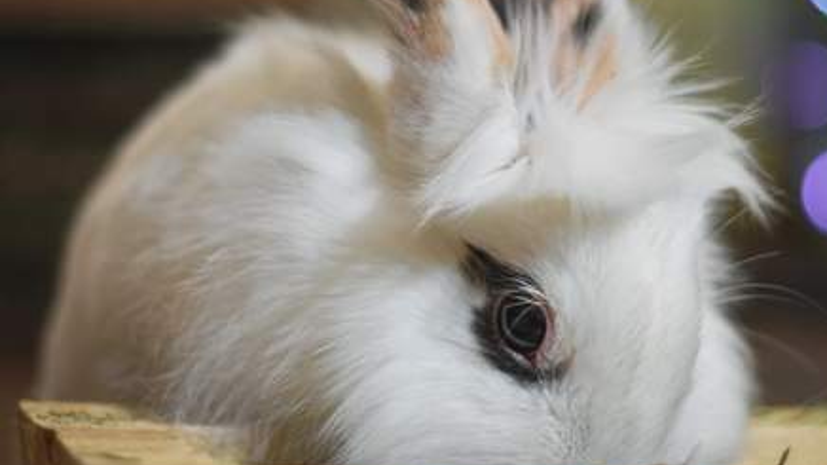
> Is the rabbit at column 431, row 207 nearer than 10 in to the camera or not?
No.
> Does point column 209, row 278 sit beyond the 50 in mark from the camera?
No.
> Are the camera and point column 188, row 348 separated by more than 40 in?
No.
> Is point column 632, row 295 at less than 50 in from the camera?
Yes.
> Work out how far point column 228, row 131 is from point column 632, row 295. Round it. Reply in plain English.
I get 7 in.
